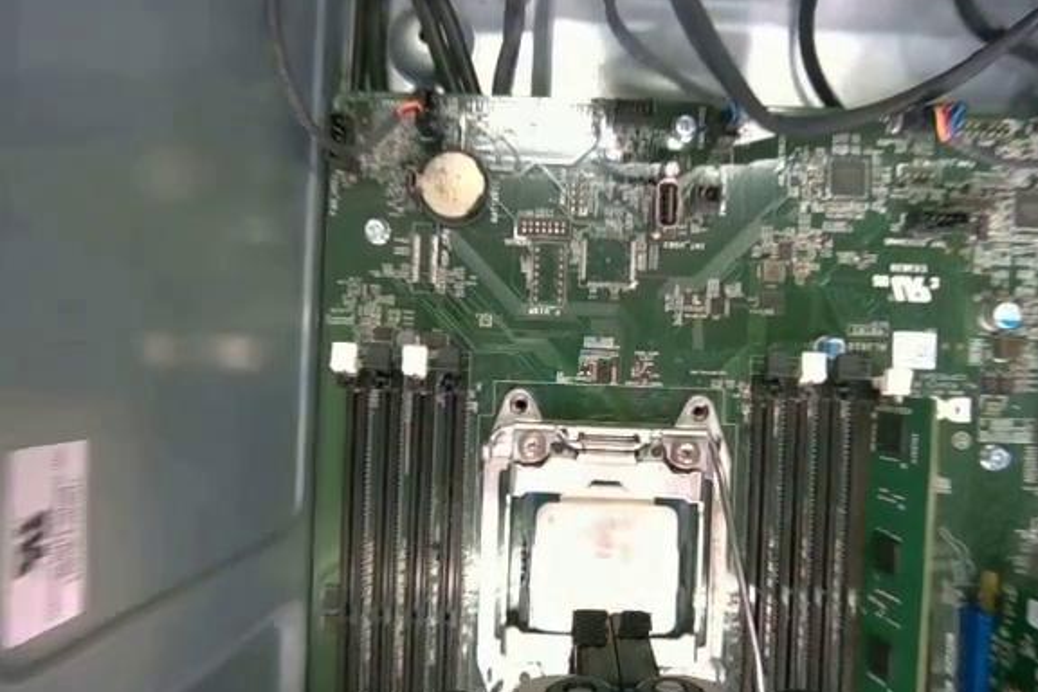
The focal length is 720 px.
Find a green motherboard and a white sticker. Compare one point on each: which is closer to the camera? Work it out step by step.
Green motherboard: pixel (819, 339), depth ≈ 22.2 cm
White sticker: pixel (45, 478), depth ≈ 11.2 cm
Depths: 11.2 < 22.2
Closer: white sticker
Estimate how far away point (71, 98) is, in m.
0.113
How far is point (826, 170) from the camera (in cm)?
22.2
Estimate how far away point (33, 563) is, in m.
0.110
